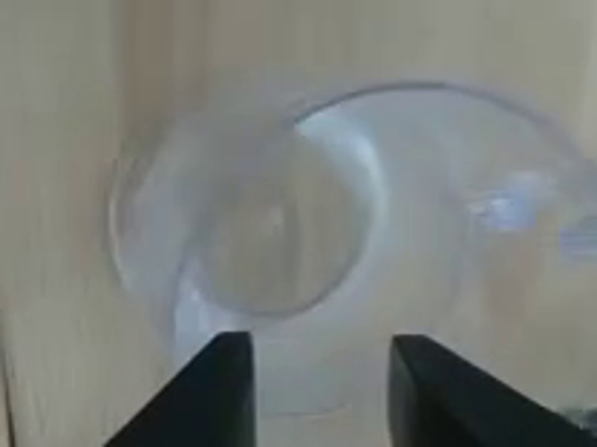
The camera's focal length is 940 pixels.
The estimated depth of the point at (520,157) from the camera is 9.4 inches.
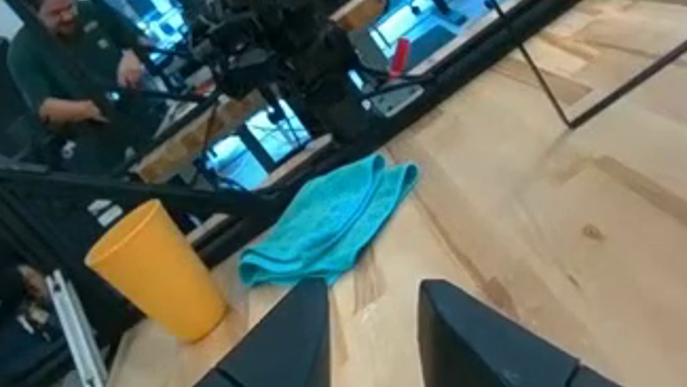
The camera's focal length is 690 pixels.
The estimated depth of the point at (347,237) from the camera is 23.8 inches.
